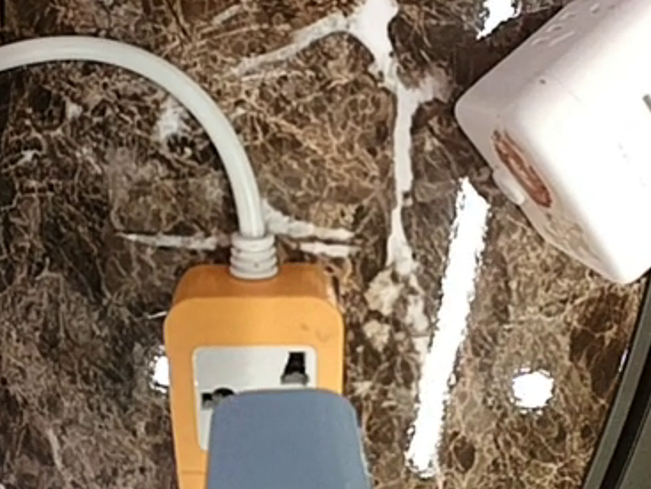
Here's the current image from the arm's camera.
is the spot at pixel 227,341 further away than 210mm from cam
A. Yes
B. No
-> B
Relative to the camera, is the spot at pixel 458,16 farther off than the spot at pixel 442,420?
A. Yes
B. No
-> B
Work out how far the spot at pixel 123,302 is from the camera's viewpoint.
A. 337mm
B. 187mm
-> B
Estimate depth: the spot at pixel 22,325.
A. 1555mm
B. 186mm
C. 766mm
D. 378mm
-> B
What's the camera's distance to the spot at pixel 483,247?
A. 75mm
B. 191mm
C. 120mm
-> B
